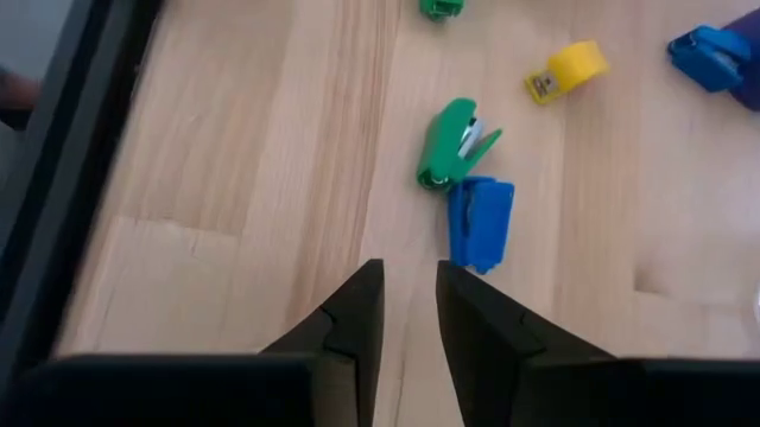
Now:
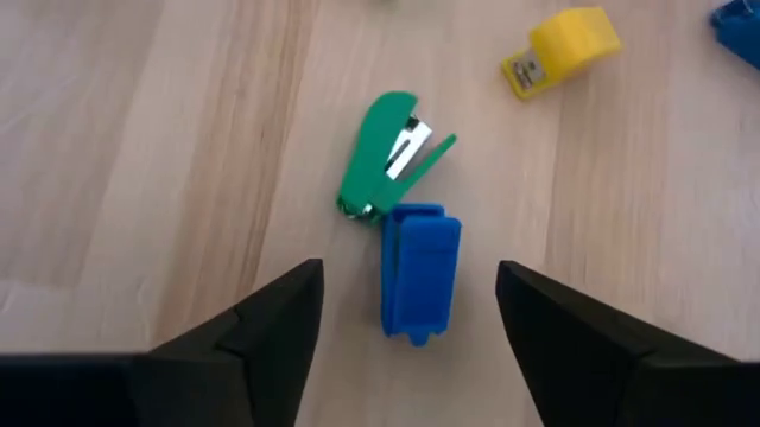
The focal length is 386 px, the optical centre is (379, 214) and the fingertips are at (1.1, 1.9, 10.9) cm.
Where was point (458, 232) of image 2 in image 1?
[512, 193]
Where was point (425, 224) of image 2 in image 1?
[492, 188]
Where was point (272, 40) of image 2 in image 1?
[366, 58]
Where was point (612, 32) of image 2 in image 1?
[602, 59]
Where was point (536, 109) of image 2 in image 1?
[549, 111]
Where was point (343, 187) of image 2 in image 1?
[425, 165]
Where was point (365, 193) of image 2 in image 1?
[445, 168]
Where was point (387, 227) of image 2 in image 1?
[458, 193]
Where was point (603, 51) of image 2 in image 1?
[597, 72]
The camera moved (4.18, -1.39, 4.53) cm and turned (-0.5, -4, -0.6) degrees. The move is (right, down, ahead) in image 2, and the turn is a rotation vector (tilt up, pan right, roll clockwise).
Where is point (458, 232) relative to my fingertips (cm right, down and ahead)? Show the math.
In image 1: (512, 193)
Lens distortion: small
Corrected for the turn = (512, 193) rotated by (0.5, 4, 0.6) degrees = (543, 191)
Shift in x = 543 − 458 = 85 px
Pixels from centre = 543 − 379 = 164 px
Depth = (focal length × move right − pixels from centre × move ahead) / shift = (386 × 4.18 − 164 × 4.53) / 85 = (1613.48 − 742.92) / 85 = 870.56 / 85 = 10.2 cm
Right of the camera = (x − centre x) × depth / focal length = (458 − 379) × 10.2 / 386 = 2.1 cm
Down from the camera = (y − centre y) × depth / focal length = (232 − 214) × 10.2 / 386 = 0.5 cm
From the fingertips = (right, down, depth) − fingertips = (2.1, 0.5, 10.2) − (1.1, 1.9, 10.9) = (1.0, -1.4, -0.7) cm
Between the fingers? maybe
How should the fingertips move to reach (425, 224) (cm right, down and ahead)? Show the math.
In image 1: (492, 188)
Lens distortion: small
Corrected for the turn = (492, 188) rotated by (0.5, 4, 0.6) degrees = (522, 185)
Shift in x = 522 − 425 = 97 px
Pixels from centre = 522 − 379 = 143 px
Depth = (focal length × move right − pixels from centre × move ahead) / shift = (386 × 4.18 − 143 × 4.53) / 97 = (1613.48 − 647.79) / 97 = 965.69 / 97 = 10.0 cm
Right of the camera = (x − centre x) × depth / focal length = (425 − 379) × 10.0 / 386 = 1.2 cm
Down from the camera = (y − centre y) × depth / focal length = (224 − 214) × 10.0 / 386 = 0.3 cm
From the fingertips = (right, down, depth) − fingertips = (1.2, 0.3, 10.0) − (1.1, 1.9, 10.9) = (0.1, -1.6, -0.9) cm
Between the fingers? no
